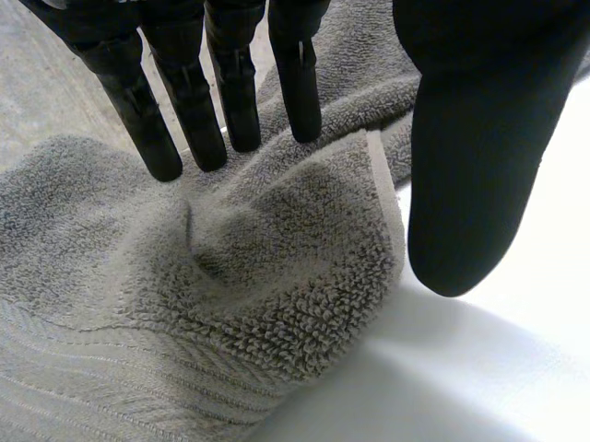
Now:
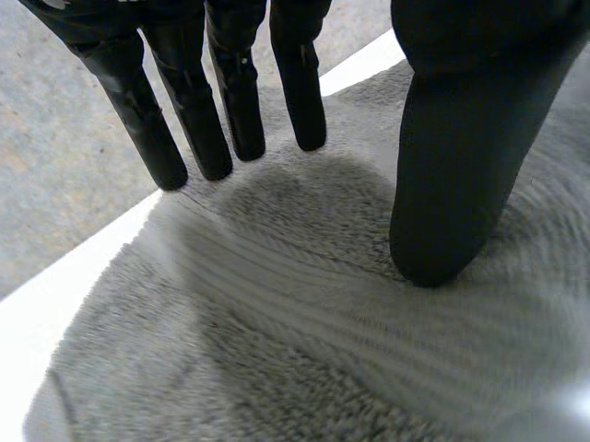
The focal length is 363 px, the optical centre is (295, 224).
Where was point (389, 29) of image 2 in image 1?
hidden
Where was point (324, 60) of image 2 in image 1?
hidden
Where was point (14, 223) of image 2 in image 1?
out of view
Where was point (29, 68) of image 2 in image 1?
out of view
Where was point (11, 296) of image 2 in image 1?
out of view
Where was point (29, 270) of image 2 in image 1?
out of view
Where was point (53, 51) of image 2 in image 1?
out of view
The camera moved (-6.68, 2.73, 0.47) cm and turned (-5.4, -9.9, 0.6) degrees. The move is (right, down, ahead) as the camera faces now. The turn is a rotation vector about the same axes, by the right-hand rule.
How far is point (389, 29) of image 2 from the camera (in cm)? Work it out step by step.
In image 1: hidden, so can't triangulate
Depth by eye ~ 74.6 cm
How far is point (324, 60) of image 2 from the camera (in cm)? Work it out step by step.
In image 1: hidden, so can't triangulate
Depth by eye ~ 69.8 cm
